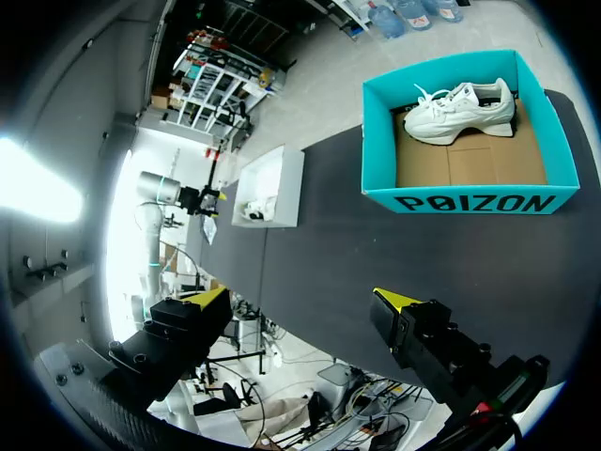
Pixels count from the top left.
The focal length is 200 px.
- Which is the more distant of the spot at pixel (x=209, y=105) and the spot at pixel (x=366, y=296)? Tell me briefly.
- Farther: the spot at pixel (x=209, y=105)
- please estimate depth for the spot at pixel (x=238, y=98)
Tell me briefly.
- I'd estimate 3.65 meters.
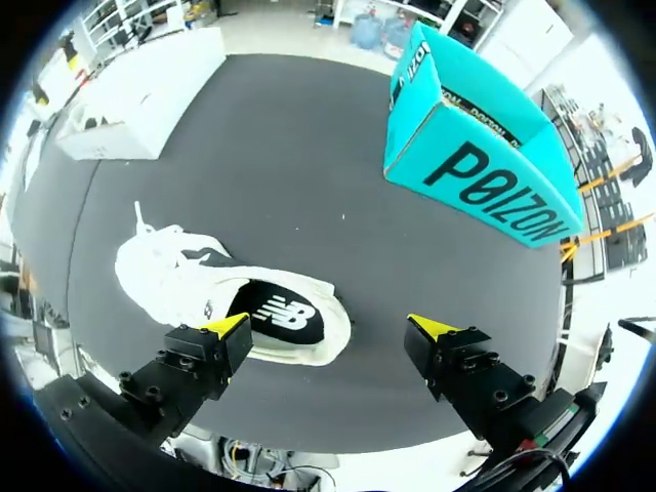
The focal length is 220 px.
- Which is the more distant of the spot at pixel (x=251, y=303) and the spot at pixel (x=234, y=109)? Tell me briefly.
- Farther: the spot at pixel (x=234, y=109)
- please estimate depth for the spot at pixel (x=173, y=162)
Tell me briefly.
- I'd estimate 0.25 meters.
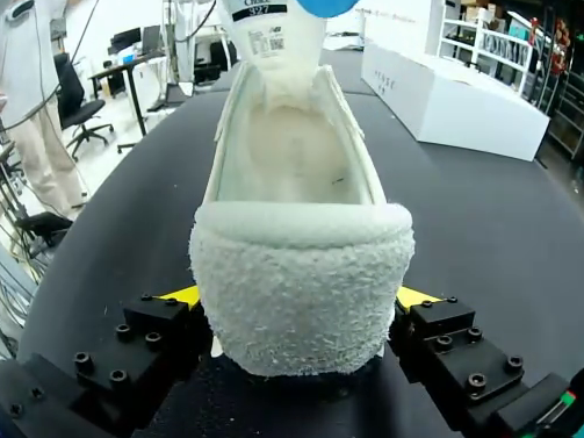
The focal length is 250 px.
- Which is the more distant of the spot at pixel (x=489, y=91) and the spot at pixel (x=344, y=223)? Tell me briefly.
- Farther: the spot at pixel (x=489, y=91)
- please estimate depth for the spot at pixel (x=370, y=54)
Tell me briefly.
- I'd estimate 0.46 meters.
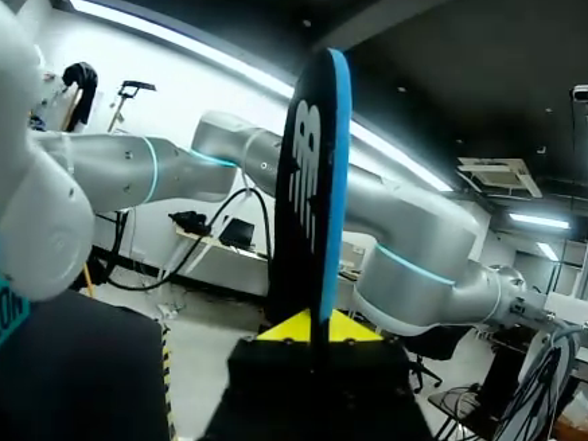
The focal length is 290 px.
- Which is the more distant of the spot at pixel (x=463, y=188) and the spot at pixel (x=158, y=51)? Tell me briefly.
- Farther: the spot at pixel (x=463, y=188)
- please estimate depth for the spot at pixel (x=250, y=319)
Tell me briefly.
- I'd estimate 2.97 meters.
